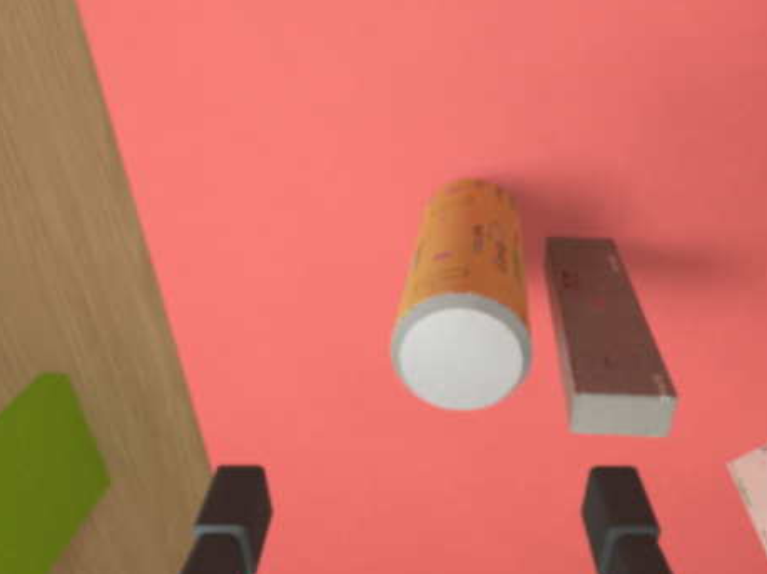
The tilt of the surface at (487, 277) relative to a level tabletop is 90 deg.
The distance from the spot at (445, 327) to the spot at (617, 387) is 66 mm.
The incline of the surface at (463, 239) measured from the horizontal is 90 deg.
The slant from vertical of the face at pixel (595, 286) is 0 deg.
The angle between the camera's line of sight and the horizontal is 60 deg.
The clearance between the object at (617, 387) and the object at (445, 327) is 16 mm.
